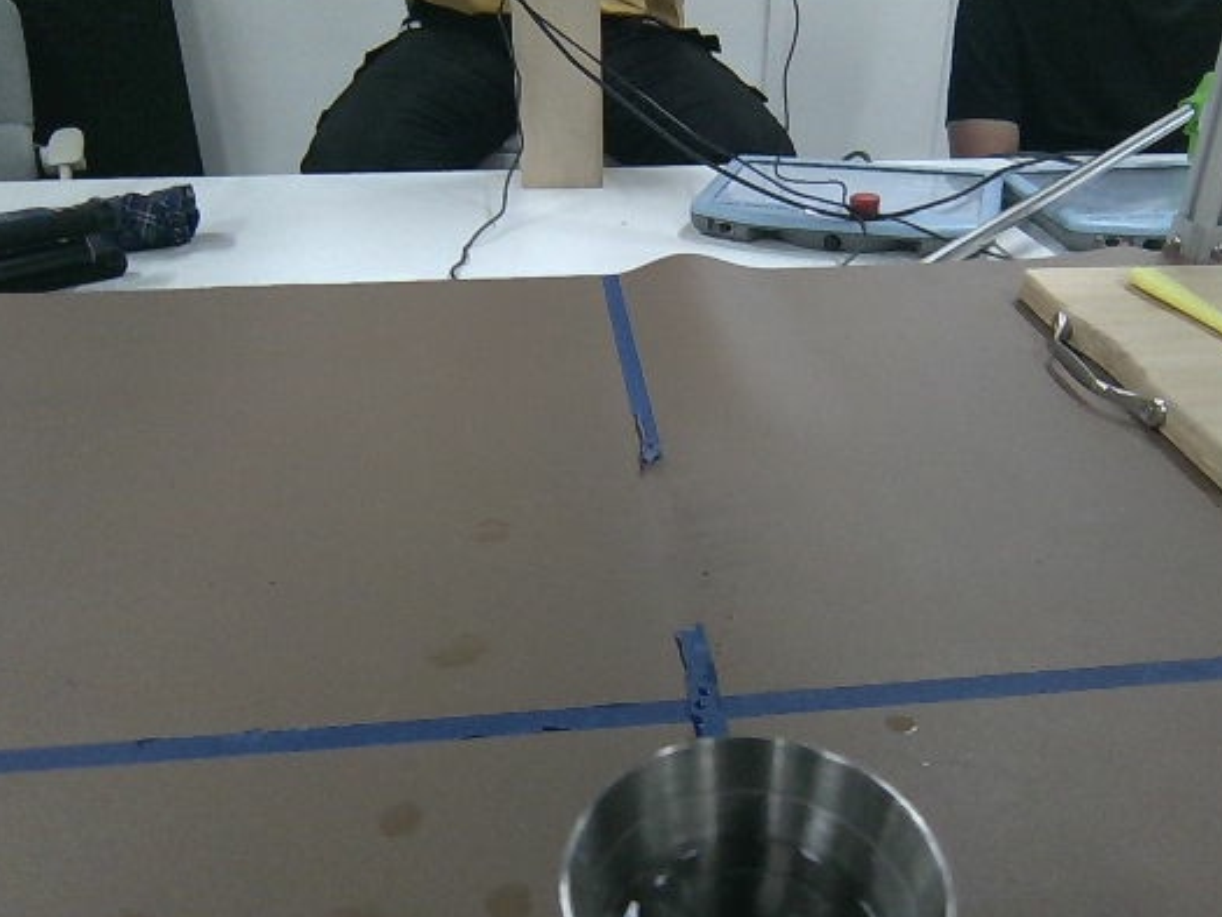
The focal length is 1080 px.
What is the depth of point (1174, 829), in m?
0.290
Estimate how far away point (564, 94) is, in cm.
118.5
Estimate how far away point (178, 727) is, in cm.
32.3
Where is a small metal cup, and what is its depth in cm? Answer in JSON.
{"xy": [752, 911], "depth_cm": 16.2}
